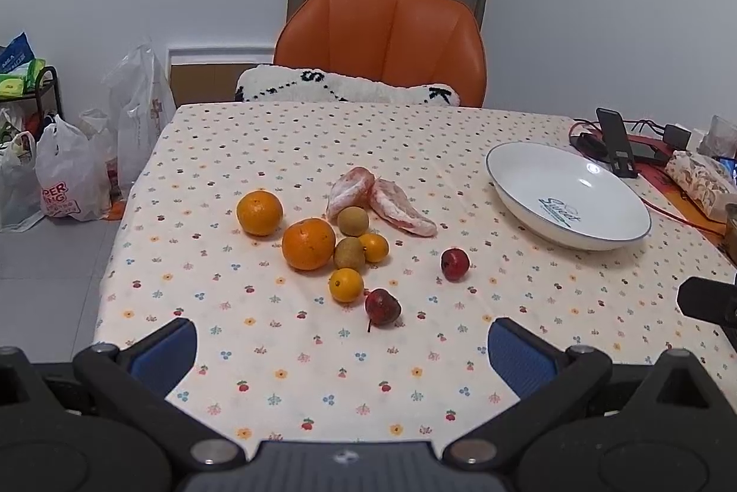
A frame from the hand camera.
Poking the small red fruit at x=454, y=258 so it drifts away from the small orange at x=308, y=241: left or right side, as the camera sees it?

left

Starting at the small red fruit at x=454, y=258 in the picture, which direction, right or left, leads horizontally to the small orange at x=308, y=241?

left

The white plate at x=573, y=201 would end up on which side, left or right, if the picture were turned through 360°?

right

